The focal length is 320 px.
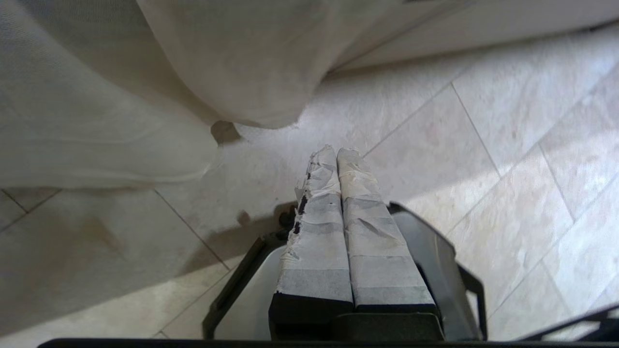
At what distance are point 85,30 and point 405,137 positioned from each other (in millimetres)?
701

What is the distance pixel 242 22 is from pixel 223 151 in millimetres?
437

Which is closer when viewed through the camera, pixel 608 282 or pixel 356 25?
pixel 356 25

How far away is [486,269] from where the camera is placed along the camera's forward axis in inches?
36.14

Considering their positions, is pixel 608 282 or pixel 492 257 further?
pixel 608 282

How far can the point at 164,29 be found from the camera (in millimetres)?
214

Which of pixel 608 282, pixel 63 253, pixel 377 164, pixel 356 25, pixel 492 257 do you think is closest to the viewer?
pixel 356 25

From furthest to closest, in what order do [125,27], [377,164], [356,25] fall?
[377,164] → [356,25] → [125,27]

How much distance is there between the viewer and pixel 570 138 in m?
0.976

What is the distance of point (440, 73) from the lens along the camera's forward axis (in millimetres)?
801

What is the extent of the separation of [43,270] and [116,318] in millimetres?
157

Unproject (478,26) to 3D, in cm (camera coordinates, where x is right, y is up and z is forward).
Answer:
(26.5, 23.6, 48.6)

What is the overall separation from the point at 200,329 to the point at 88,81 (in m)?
0.598

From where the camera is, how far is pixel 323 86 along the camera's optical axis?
0.708 meters

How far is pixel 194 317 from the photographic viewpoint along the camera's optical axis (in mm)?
662

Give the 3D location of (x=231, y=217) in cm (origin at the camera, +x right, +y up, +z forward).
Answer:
(-16.5, -8.4, 66.8)

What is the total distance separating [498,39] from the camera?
67.0 centimetres

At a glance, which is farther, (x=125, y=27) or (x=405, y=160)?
(x=405, y=160)

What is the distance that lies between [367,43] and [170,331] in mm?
665

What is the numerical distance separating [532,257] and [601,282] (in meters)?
0.368

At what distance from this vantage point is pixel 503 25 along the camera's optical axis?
1.709 ft

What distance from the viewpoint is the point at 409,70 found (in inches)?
30.43

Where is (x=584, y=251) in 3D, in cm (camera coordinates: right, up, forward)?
(93.6, -25.1, 105.3)
